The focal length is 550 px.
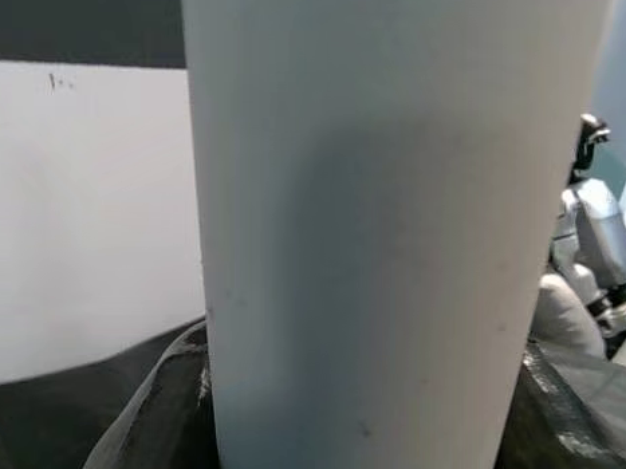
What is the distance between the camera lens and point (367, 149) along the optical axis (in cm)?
5.6

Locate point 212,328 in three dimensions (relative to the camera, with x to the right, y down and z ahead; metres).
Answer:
(-0.011, 0.011, 0.060)

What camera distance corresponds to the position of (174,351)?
0.075 m

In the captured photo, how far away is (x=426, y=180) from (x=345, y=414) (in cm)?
2.5

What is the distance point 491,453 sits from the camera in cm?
6.1

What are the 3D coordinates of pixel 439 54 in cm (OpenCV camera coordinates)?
(1.2, -1.7, 5.3)

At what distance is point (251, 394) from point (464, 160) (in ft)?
0.108

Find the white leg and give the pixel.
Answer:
(377, 267)

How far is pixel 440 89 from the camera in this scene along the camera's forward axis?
5.4 cm

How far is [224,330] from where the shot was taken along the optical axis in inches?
2.28

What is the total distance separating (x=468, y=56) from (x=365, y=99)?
0.010m

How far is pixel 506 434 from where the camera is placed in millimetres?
63

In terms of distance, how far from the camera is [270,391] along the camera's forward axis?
0.055m

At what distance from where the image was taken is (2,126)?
0.503 metres
